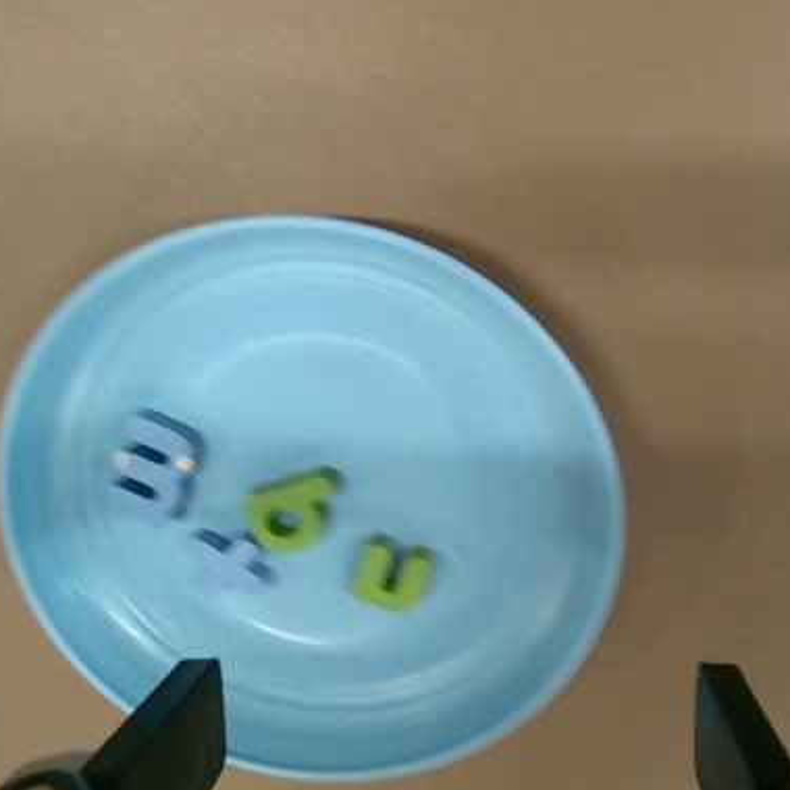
Which way should I jog the tool to line it up with the blue plate at [310, 341], left or right? left
How far away does the blue plate at [310, 341] sit from the point where this was shot? Measure in centimeters. No need to be exact. Leave out the unit. 26
What's the image-vertical offset of the blue plate at [310, 341] from the gripper's line in the wrist camera? Measure in centimeters. No need to be exact. Leave out the unit. Use signs: + is up. 7
